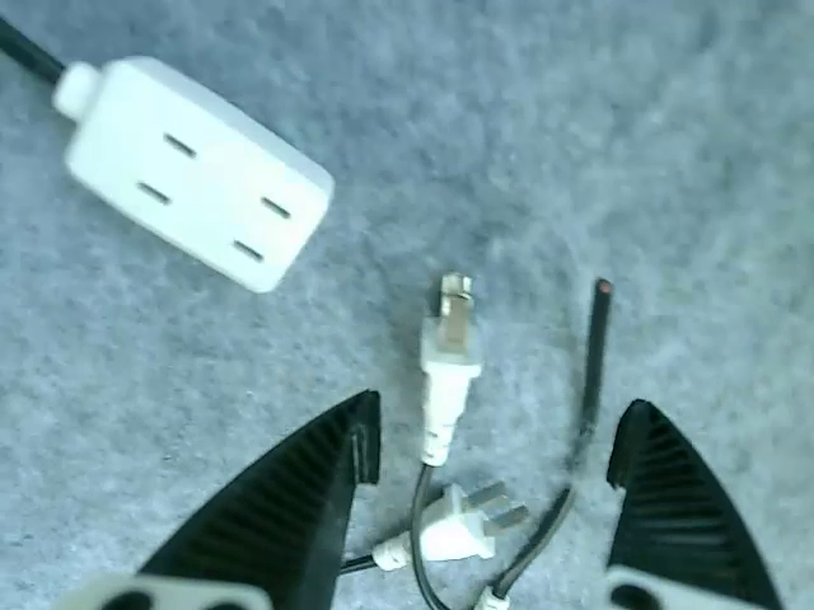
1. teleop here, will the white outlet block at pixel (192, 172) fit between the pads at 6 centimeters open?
yes
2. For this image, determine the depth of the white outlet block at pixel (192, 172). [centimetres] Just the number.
12.0
